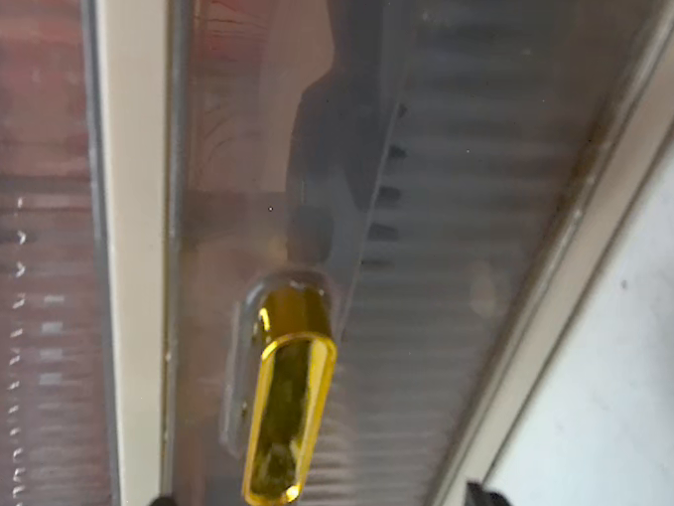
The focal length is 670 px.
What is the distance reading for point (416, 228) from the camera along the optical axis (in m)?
0.112

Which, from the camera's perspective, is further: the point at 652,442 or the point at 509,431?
the point at 509,431

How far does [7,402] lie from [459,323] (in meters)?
0.084

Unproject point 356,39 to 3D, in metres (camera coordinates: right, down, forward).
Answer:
(0.003, -0.027, 0.087)

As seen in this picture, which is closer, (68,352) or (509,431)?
(68,352)

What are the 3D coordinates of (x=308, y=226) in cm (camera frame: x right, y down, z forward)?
(-0.5, -0.5, 10.8)

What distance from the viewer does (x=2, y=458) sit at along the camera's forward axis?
0.453ft

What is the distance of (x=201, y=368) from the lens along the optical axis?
12.6 cm

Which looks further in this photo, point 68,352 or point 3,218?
point 68,352

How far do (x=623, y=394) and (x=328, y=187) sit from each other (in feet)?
0.229

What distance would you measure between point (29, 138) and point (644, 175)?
0.102 metres

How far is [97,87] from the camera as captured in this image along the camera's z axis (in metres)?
0.086

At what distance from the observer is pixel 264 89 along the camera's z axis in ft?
0.294

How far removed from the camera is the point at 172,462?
0.467 feet

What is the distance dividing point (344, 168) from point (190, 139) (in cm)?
2.3

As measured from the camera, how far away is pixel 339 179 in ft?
0.336

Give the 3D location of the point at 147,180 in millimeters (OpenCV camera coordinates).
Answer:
(-27, -10, 96)

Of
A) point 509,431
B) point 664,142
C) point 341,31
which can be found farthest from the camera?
point 509,431

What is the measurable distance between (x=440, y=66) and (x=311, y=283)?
43 millimetres

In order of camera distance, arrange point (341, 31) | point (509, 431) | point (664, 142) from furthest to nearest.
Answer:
1. point (509, 431)
2. point (664, 142)
3. point (341, 31)

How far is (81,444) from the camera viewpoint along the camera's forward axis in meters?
0.139

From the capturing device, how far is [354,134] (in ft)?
0.319
